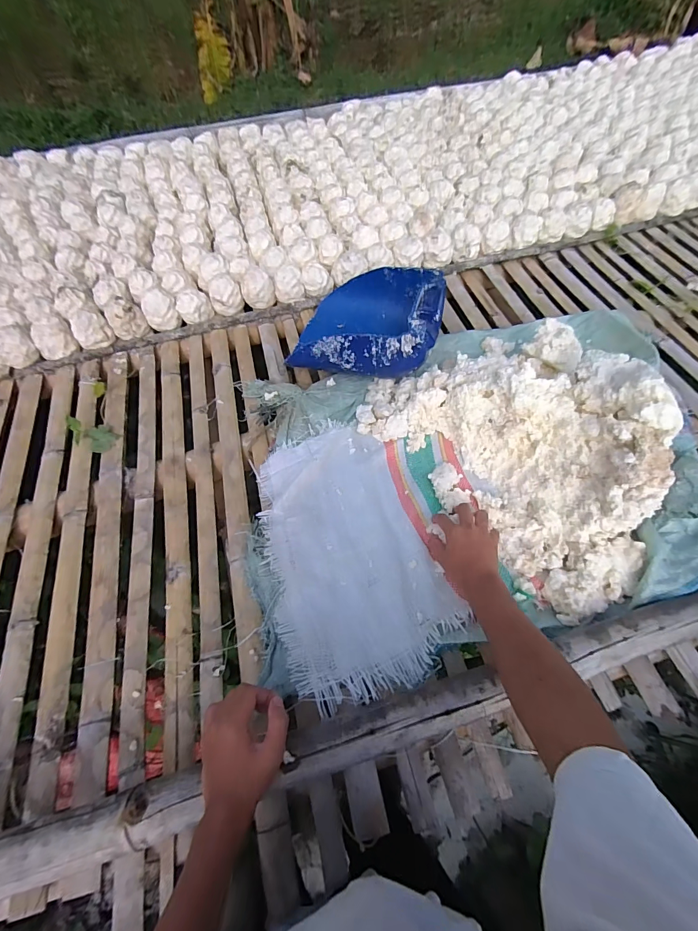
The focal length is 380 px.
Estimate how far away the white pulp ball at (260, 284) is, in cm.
101.1
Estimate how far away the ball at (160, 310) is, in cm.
97.3
